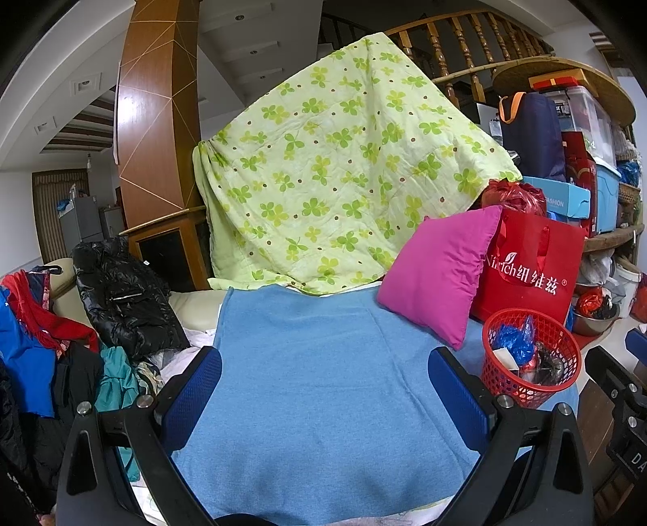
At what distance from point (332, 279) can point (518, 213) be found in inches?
31.27

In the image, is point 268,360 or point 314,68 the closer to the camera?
point 268,360

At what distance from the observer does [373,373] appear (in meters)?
0.541

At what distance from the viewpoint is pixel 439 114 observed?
0.810 m

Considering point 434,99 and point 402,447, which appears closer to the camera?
point 402,447

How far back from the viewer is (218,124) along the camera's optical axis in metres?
3.414

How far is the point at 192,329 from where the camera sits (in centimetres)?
83.2

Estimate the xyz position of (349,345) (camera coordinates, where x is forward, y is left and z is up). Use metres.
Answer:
(0.660, -0.070, -0.183)

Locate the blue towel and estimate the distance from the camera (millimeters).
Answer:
(323, 384), 536 millimeters

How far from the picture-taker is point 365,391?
494 millimetres

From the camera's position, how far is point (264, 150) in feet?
3.617

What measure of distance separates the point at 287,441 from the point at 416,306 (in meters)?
0.478

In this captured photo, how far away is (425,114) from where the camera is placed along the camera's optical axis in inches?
32.57

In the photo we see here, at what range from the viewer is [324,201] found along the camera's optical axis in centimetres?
117.9

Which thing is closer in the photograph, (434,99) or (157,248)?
(434,99)

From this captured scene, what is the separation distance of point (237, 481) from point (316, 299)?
724 millimetres

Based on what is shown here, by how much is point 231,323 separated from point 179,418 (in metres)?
0.790

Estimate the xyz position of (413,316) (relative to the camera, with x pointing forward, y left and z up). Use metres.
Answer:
(0.674, -0.257, -0.109)
